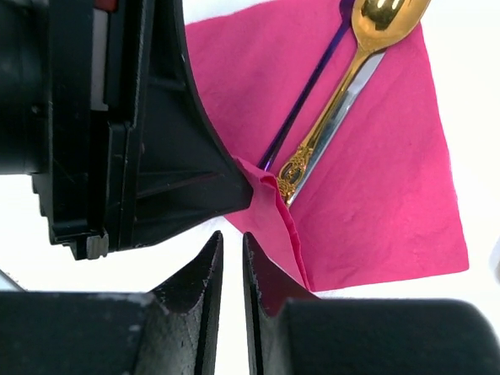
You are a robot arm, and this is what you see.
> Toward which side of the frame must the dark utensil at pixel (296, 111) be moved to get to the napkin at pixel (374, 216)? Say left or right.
right
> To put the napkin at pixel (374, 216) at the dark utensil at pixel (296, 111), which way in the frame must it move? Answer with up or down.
up
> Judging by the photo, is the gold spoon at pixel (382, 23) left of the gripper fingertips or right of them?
right
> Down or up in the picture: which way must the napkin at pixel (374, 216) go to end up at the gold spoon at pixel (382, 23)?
up
